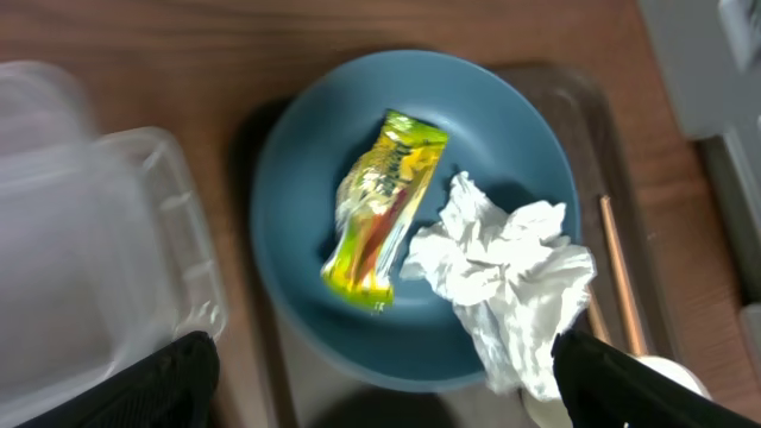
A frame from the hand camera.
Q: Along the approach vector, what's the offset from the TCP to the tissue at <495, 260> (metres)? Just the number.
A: 0.134
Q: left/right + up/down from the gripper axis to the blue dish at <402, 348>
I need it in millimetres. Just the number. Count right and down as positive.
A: [+13, +119]
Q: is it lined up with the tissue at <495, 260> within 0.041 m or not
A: No
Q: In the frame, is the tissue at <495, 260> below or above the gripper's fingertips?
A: Above
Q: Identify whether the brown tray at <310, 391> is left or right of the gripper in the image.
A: left
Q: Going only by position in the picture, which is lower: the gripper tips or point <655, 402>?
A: Point <655, 402>
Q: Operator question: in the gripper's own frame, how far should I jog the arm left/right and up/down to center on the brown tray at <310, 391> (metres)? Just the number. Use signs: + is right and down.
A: [-0.046, +0.139]
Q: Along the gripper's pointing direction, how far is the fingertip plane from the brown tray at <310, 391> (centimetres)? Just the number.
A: 10.1
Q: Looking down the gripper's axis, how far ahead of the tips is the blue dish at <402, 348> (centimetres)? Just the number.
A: 11.9
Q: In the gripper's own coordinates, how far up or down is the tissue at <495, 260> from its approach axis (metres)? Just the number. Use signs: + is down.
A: +0.060
